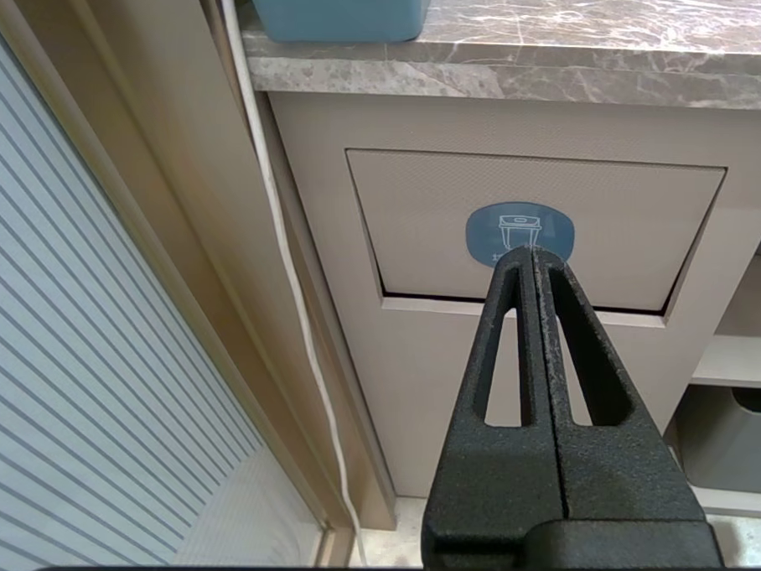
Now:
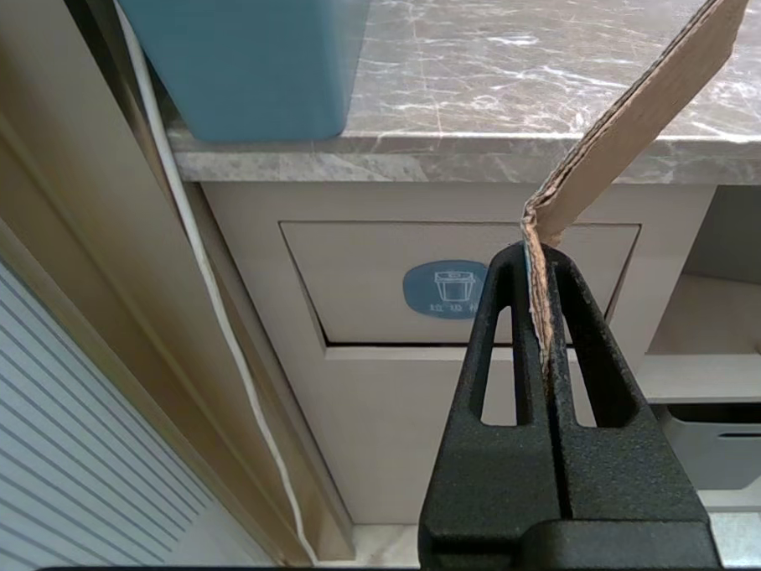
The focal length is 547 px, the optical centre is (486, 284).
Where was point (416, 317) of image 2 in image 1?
[477, 267]
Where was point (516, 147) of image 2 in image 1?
[601, 59]
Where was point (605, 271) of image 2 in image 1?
[681, 223]
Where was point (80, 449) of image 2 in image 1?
[140, 363]
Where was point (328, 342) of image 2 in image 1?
[384, 291]
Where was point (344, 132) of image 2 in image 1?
[420, 38]
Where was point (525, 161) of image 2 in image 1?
[609, 77]
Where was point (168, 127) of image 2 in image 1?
[244, 29]
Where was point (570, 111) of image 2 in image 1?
[661, 27]
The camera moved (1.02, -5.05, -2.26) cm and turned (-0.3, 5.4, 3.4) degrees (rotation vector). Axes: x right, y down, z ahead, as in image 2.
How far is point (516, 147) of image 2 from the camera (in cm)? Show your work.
Same point in image 1: (601, 59)
Lens distortion: small
Without the rotation = (601, 59) rotated by (0.3, -5.4, -3.4) degrees = (535, 54)
Shift in y = 54 - 147 = -93 px
Pixels from centre = 54 - 284 = -230 px
Depth = (focal length * move down - pixels from centre * move ahead) / shift = (547 * (-5.05) - (-230) * (-2.26)) / (-93) = (-2762.35 - 519.8) / (-93) = -3282.15 / (-93) = 35.3 cm
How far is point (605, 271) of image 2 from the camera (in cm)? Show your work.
Same point in image 1: (681, 223)
Lens distortion: small
Without the rotation = (681, 223) rotated by (0.3, -5.4, -3.4) degrees = (621, 212)
Shift in y = 212 - 271 = -59 px
Pixels from centre = 212 - 284 = -72 px
Depth = (focal length * move down - pixels from centre * move ahead) / shift = (547 * (-5.05) - (-72) * (-2.26)) / (-59) = (-2762.35 - 162.72) / (-59) = -2925.07 / (-59) = 49.6 cm
